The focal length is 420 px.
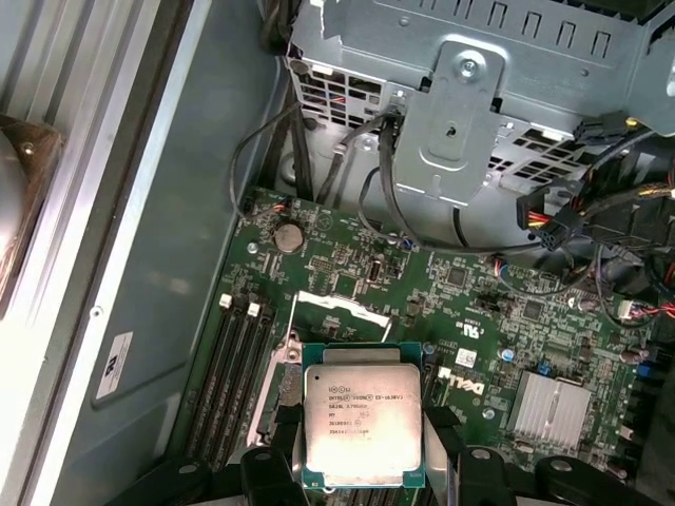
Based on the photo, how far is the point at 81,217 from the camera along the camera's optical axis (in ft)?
1.071

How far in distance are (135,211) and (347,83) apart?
14.6cm

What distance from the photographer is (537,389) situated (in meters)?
0.283

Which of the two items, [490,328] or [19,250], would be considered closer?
[490,328]

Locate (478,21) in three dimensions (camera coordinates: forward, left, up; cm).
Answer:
(22.3, -7.6, 12.8)

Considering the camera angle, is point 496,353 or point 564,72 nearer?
point 564,72

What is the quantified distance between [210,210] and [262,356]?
11.2cm

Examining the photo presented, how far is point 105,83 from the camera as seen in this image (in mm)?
331

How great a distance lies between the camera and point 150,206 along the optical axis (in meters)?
0.180

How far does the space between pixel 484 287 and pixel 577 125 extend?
0.401 ft

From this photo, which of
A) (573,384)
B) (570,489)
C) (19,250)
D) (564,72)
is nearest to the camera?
(570,489)

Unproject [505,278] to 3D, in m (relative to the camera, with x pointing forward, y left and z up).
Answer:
(0.296, -0.120, -0.014)

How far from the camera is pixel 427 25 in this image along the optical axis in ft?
0.734

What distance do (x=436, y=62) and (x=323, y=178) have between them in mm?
124

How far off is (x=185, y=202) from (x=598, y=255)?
10.43 inches

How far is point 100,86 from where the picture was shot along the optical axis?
331 mm

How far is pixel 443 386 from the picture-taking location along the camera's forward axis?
295mm

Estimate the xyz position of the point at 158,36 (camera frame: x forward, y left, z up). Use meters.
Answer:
(0.157, 0.068, 0.085)

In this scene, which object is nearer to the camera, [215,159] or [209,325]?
[215,159]

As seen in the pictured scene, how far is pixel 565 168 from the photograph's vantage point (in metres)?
0.264

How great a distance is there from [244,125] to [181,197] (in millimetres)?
81

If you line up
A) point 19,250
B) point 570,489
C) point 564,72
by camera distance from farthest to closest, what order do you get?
point 19,250 > point 564,72 > point 570,489

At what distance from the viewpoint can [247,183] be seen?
299 mm
